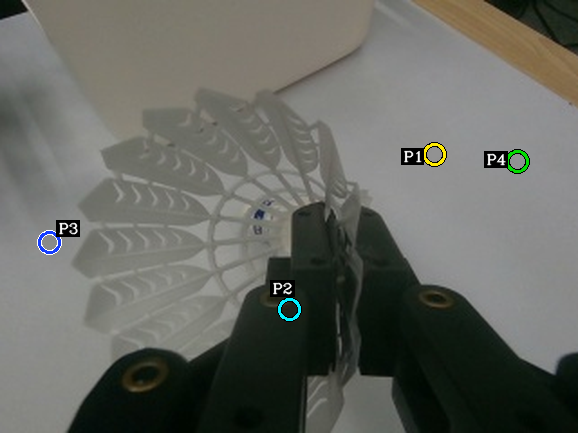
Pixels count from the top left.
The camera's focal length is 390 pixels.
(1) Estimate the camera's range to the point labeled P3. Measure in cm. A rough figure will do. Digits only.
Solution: 27
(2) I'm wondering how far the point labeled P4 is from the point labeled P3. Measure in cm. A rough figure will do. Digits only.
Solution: 34
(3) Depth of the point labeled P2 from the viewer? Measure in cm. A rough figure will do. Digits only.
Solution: 7
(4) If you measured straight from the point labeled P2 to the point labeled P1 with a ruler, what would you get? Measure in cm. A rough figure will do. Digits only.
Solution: 27
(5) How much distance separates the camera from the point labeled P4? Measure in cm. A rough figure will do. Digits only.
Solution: 30
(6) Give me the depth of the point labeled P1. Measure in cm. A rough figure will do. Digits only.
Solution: 30
